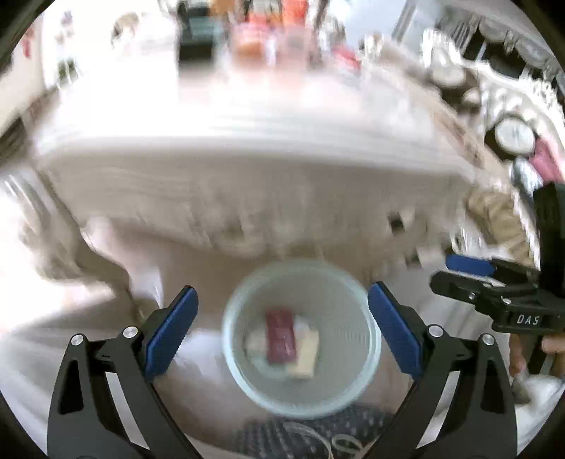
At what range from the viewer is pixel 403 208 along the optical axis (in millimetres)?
303

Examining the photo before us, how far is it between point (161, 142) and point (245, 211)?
0.12 m

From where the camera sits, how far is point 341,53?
0.905ft

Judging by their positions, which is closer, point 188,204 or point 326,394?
point 188,204

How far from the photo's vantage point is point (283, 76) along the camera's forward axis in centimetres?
18.8

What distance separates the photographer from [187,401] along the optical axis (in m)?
0.35

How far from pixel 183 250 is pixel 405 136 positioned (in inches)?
22.34

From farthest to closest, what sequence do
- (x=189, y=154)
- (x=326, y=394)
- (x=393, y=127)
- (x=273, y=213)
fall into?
(x=326, y=394), (x=273, y=213), (x=393, y=127), (x=189, y=154)

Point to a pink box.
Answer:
(281, 333)

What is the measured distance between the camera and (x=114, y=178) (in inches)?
5.98

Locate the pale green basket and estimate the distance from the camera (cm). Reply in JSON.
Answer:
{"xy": [366, 356], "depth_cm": 29.9}

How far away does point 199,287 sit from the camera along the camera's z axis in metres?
0.51

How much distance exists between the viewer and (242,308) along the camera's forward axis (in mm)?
300

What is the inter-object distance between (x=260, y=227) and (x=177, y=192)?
10.3 cm

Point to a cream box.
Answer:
(305, 352)

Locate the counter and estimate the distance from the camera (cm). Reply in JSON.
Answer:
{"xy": [247, 166], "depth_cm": 14.2}

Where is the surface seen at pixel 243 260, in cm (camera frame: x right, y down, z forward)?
(-10.6, 8.4, 58.3)

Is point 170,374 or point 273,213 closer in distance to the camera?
point 273,213

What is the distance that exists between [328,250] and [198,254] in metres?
0.39

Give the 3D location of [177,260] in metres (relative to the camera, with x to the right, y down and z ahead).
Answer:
(-0.282, 0.084, 0.535)

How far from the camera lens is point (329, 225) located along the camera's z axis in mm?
277
